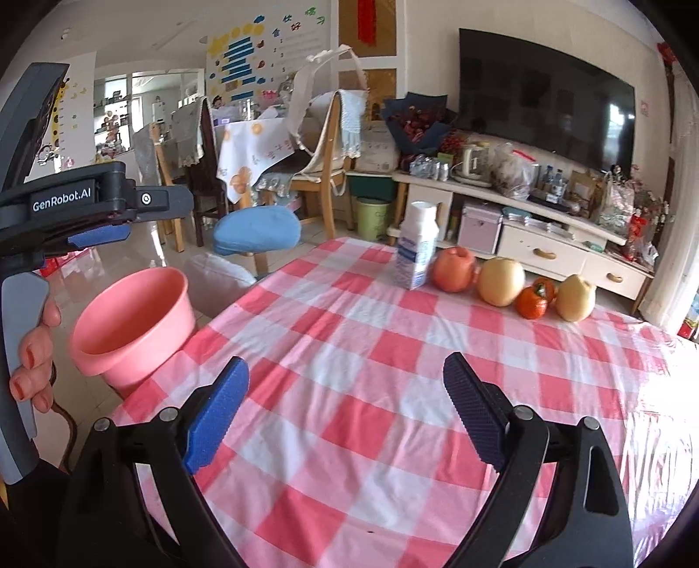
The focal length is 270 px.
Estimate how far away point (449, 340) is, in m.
0.323
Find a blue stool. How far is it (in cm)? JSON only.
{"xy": [258, 230], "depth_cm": 71.9}
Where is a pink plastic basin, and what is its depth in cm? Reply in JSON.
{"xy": [135, 318], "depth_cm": 36.1}
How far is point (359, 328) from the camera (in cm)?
34.4
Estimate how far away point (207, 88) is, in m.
1.894
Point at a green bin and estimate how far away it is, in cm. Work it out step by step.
Location: (371, 216)
Endpoints: (355, 217), (387, 221)
Apparent size = √((387 − 355)² + (221 − 217)²) = 32 px
Real size ≈ 20.4 cm
Distance from the camera = focal length × real size ÷ apparent size = 270 × 20.4 ÷ 32 = 172.1 cm
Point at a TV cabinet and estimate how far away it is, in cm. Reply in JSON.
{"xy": [526, 246], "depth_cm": 118.0}
